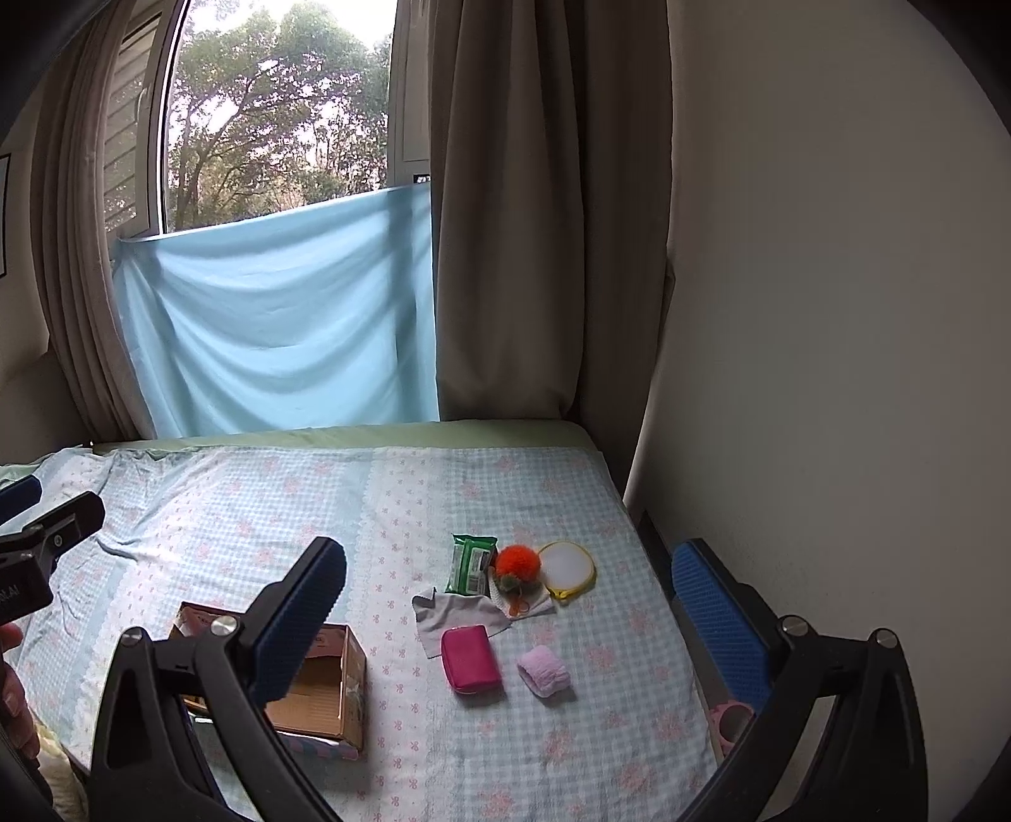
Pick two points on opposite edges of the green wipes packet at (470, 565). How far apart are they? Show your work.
Physical size ≈ 6.3 cm
Endpoints: (451, 562), (489, 568)
Apparent size = √((489 - 451)² + (568 - 562)²) = 38 px
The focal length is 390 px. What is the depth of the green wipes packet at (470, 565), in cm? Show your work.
Distance = focal length × physical size / apparent size = 390 × 6.3 / 38 = 64.7 cm
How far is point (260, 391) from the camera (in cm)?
114.1
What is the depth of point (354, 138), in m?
0.79
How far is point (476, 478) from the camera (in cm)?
86.7
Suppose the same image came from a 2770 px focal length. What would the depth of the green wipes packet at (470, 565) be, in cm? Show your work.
Distance = focal length × physical size / apparent size = 2770 × 6.3 / 38 = 459.2 cm
